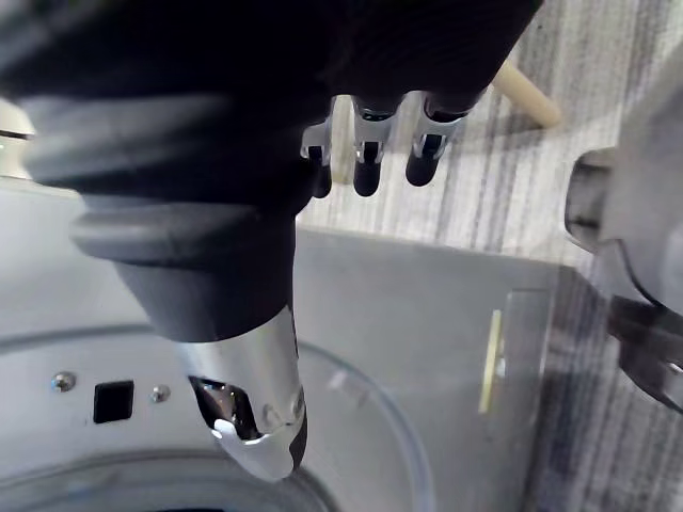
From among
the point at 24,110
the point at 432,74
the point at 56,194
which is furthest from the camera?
the point at 56,194

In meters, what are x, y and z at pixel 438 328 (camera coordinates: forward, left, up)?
(0.286, -0.093, -0.054)

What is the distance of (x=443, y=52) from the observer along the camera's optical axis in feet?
0.20

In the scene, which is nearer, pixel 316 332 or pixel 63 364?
pixel 63 364

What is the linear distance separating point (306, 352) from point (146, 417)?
0.296ft

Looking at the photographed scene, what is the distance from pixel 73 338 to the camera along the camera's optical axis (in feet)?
0.45

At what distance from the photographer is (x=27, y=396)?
5.08 inches

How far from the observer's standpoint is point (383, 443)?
254mm

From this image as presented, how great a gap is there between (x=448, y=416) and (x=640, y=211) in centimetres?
22.7

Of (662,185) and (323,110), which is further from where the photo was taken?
(662,185)

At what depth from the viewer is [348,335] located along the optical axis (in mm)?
224

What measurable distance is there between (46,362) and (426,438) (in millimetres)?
279

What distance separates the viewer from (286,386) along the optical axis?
0.07 meters

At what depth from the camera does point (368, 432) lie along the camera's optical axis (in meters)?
0.24

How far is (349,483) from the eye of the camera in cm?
23.6

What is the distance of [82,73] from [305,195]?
35 mm

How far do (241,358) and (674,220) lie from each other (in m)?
0.20

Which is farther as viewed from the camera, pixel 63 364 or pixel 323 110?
pixel 63 364

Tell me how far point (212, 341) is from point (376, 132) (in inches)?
4.80

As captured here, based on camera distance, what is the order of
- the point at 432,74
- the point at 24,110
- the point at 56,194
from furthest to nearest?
the point at 56,194 > the point at 432,74 > the point at 24,110

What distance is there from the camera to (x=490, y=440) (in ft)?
1.19

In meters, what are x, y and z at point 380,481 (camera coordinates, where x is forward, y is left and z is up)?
(0.256, -0.038, -0.170)

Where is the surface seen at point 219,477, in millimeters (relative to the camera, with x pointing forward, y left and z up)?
(181, 64, -118)
